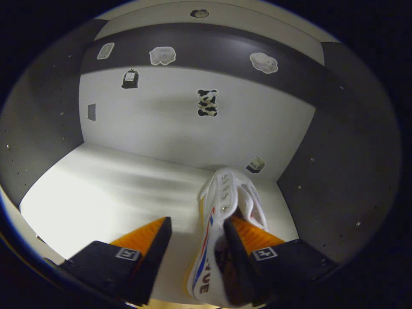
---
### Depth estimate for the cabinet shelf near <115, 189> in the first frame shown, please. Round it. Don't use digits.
seventeen centimetres

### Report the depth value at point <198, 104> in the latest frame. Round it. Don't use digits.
twenty-one centimetres

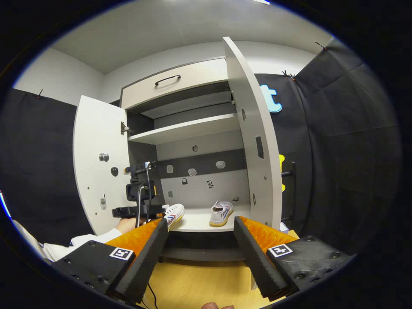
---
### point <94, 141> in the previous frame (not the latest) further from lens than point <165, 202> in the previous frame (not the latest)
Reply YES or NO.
YES

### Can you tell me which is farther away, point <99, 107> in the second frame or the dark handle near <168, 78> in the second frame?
the dark handle near <168, 78> in the second frame

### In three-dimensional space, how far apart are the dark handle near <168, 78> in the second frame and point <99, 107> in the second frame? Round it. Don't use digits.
thirty-one centimetres

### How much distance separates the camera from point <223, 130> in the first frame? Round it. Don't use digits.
twenty-three centimetres

